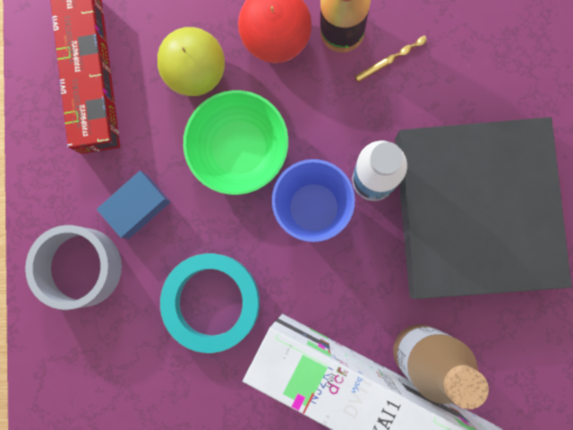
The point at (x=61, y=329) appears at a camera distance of 73.3 cm.
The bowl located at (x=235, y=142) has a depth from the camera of 73.8 cm.
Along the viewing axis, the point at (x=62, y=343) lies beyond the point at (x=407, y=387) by 10.6 cm.
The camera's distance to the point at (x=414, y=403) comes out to 52.8 cm.
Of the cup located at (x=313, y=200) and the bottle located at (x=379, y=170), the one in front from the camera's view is the bottle.
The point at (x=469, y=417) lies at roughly 63.7 cm from the camera.
